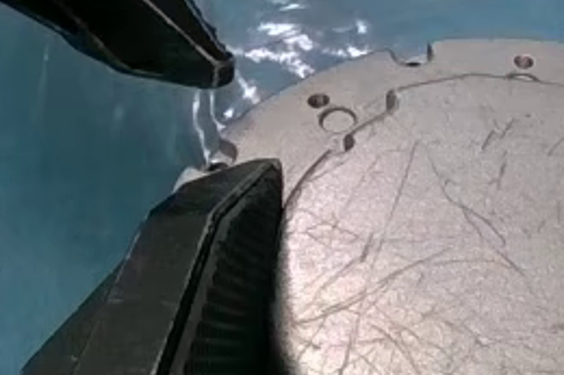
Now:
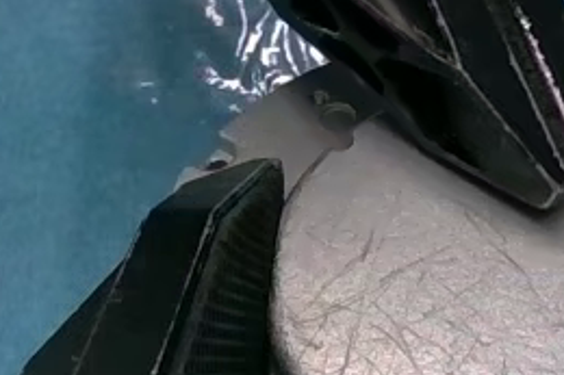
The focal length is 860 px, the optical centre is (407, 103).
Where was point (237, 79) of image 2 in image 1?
hidden
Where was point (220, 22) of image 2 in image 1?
hidden
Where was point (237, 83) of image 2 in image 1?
hidden
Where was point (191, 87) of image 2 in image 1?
hidden
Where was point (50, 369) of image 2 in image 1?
on the gripper
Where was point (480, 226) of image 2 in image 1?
moved
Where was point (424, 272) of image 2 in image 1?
moved
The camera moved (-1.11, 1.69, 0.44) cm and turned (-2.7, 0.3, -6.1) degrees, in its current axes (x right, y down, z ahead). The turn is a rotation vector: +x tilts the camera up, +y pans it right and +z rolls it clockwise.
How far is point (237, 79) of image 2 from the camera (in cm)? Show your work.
Match in image 1: hidden, so can't triangulate
Depth ≈ 18.5 cm
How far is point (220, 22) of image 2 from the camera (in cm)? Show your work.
Match in image 1: hidden, so can't triangulate
Depth ≈ 19.8 cm
